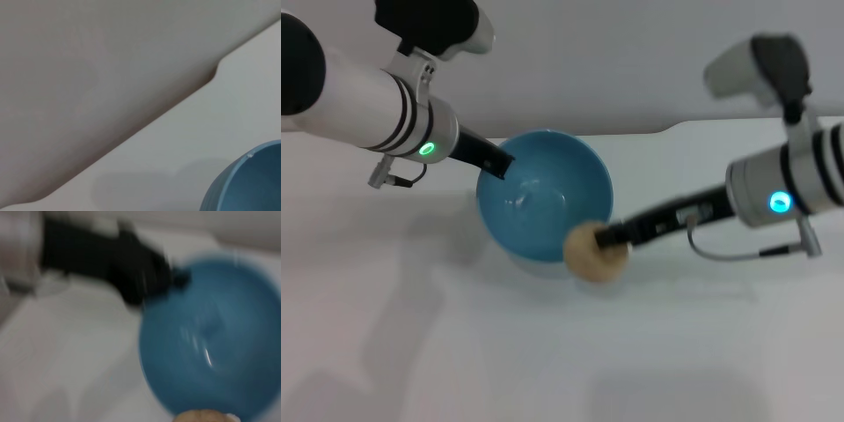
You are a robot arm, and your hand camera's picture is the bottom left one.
which is nearer, point (x=227, y=246) or point (x=125, y=388)
[A] point (x=227, y=246)
[B] point (x=125, y=388)
[B]
Looking at this photo, what's the depth of point (x=104, y=343)?
[A] 76 centimetres
[B] 45 centimetres
[C] 16 centimetres
[D] 27 centimetres
[B]
How far from the camera would you say point (x=123, y=351) is?
[A] 139 centimetres
[B] 43 centimetres
[C] 251 centimetres
[D] 77 centimetres
[B]
What's the camera depth reading for point (x=74, y=371)?
[A] 87 centimetres
[B] 12 centimetres
[C] 45 centimetres
[D] 23 centimetres
[C]
